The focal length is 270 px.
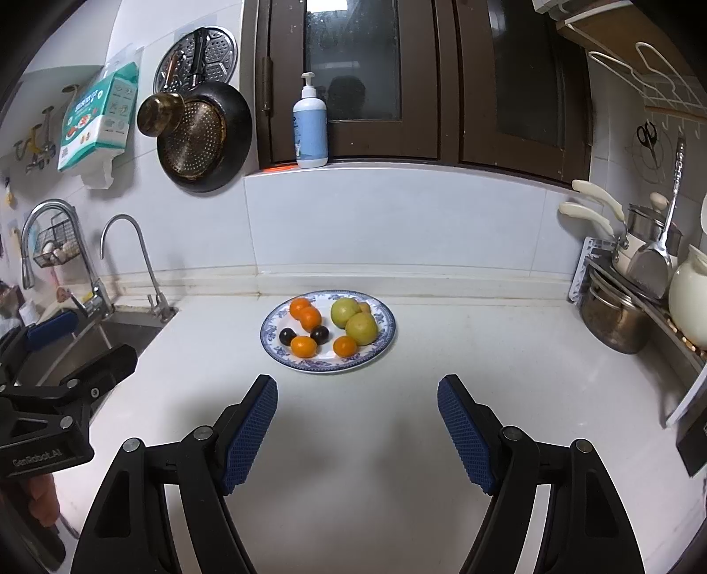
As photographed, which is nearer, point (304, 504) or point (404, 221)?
point (304, 504)

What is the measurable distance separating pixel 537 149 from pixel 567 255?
243mm

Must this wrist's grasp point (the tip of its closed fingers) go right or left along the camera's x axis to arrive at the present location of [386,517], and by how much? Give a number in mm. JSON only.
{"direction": "right", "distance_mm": 26}

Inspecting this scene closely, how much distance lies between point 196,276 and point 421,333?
1.641ft

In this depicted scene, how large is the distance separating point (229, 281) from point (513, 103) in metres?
0.721

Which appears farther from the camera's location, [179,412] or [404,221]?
[404,221]

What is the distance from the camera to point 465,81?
0.365 metres

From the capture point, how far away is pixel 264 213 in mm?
476

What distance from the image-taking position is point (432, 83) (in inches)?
14.97

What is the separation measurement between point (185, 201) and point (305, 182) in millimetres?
270

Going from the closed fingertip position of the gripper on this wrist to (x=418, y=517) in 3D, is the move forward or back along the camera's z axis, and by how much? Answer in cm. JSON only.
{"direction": "forward", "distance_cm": 6.4}

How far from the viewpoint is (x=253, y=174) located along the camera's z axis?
0.444 metres

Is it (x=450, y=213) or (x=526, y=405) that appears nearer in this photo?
(x=526, y=405)

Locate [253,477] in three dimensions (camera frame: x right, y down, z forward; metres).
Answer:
(-0.108, 0.182, 0.227)

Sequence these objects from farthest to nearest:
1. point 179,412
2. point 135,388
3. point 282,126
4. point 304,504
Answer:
point 282,126, point 135,388, point 179,412, point 304,504

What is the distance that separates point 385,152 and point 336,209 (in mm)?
153

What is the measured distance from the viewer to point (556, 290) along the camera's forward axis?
19.81 inches

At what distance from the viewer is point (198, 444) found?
0.217 feet

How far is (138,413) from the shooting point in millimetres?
272

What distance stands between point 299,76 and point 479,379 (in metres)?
0.619

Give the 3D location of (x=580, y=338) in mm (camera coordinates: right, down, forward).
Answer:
(435, 67, 397)

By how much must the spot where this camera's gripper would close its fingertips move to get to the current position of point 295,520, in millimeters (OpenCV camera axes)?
(-59, 166, 61)

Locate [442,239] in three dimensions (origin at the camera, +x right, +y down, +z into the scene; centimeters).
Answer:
(15.9, -12.1, 48.7)

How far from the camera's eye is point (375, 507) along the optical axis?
20.5 cm

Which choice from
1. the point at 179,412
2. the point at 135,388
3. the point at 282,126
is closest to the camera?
the point at 179,412

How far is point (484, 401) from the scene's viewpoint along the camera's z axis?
0.310 metres

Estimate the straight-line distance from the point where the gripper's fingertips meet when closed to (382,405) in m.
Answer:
0.208
